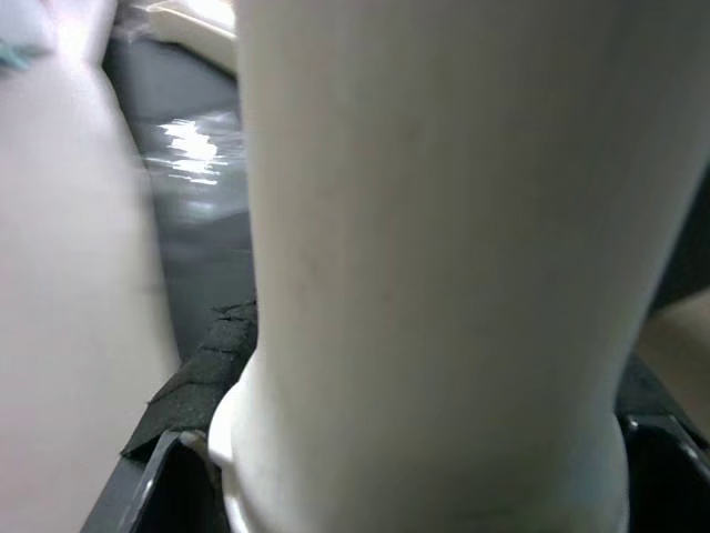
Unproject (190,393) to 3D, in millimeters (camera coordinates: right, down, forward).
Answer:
(-24, 18, 65)

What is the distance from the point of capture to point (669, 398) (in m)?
0.07

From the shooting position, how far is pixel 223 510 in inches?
2.47

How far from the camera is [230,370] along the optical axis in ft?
0.23

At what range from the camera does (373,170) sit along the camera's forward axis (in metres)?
0.04

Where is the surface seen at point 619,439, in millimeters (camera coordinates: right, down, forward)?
(38, 25, 64)

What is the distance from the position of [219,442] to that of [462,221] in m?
0.04

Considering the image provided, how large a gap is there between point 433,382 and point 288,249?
23 mm

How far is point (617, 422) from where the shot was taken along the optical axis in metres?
0.06

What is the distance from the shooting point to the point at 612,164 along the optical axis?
0.140 feet

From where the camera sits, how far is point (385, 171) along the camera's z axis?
44 millimetres

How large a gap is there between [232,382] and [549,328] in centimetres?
4.5

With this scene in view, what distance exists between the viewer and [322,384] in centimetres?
5.7

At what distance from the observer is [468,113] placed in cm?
4.0

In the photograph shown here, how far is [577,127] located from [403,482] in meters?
0.05

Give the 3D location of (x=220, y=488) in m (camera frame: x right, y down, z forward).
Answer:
(-0.019, 0.031, 0.062)

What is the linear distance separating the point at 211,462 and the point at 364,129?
4.8 centimetres
